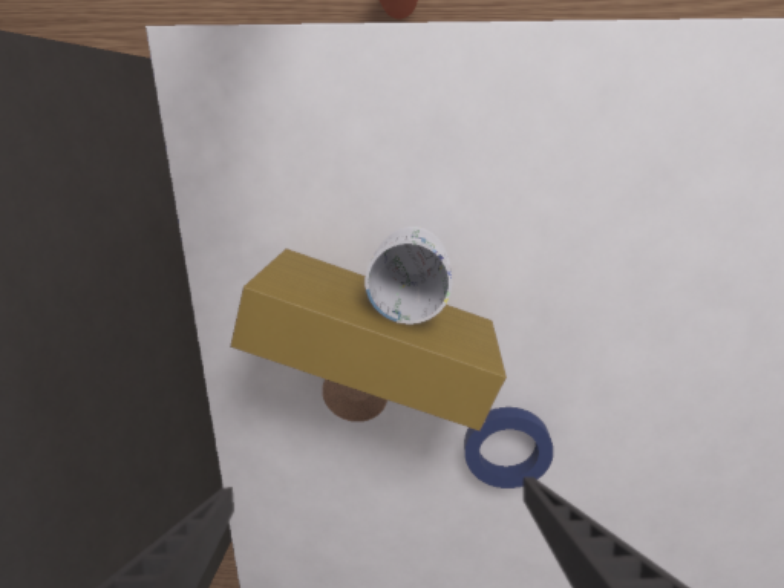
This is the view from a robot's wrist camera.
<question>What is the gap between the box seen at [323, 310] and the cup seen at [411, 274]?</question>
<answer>6 mm</answer>
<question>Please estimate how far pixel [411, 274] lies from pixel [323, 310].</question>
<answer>149 mm</answer>
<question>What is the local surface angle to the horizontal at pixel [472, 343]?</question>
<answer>90°</answer>
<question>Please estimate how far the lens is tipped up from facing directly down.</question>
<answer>20°</answer>
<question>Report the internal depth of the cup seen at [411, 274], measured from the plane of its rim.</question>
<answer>113 mm</answer>
